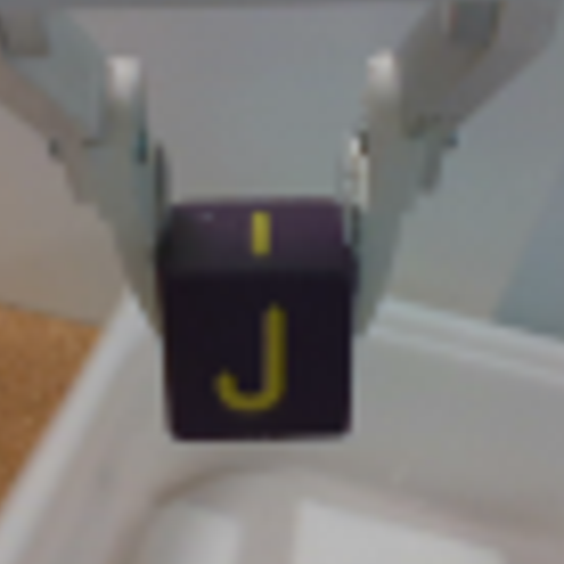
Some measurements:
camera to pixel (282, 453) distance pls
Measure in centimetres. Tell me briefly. About 41.4cm from the camera.
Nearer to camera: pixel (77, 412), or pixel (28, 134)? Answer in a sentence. Pixel (77, 412) is nearer the lens.
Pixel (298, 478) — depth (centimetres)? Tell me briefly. Somewhere near 41.2cm.
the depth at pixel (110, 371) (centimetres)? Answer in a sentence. Pixel (110, 371) sits about 31.4cm away.
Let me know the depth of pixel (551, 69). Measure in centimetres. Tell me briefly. About 38.9cm.
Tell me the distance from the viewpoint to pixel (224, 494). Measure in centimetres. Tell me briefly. Close to 39.4cm.
